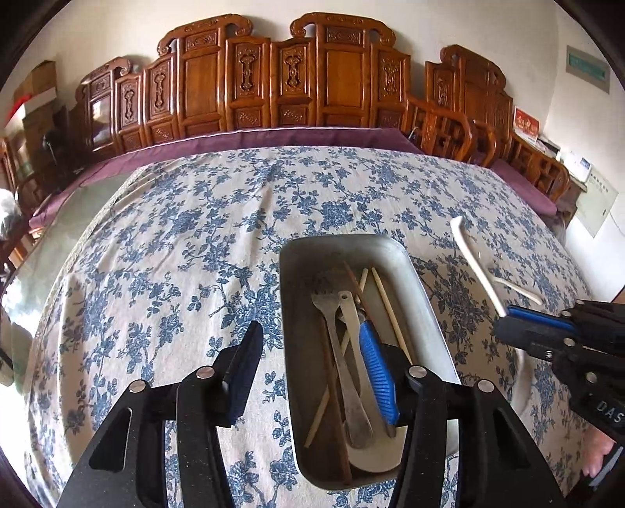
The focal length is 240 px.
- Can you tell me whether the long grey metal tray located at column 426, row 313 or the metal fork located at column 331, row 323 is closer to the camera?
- the long grey metal tray
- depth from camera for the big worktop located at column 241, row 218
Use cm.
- 33.3 centimeters
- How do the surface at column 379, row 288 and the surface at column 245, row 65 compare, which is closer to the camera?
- the surface at column 379, row 288
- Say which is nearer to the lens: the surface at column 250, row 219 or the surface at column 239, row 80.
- the surface at column 250, row 219
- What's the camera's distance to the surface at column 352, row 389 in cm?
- 17.5 centimeters
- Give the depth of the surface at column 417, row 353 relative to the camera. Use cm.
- 20.1 centimeters
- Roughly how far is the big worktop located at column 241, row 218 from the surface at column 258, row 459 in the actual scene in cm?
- 29.9 centimeters
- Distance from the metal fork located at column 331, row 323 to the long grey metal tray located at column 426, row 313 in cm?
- 8.4 centimeters
